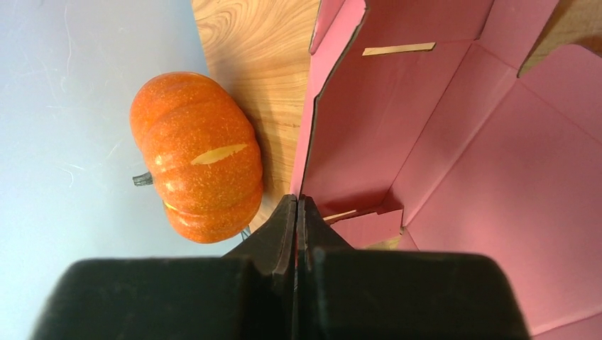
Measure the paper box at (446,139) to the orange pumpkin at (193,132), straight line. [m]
The distance is about 0.241 m.
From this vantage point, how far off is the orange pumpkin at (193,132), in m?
Its depth is about 0.314 m.
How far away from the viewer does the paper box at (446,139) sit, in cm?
I'd say 16.4 cm.
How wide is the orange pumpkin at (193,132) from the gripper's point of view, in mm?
It measures about 125 mm.
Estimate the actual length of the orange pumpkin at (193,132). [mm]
It measures roughly 205 mm.
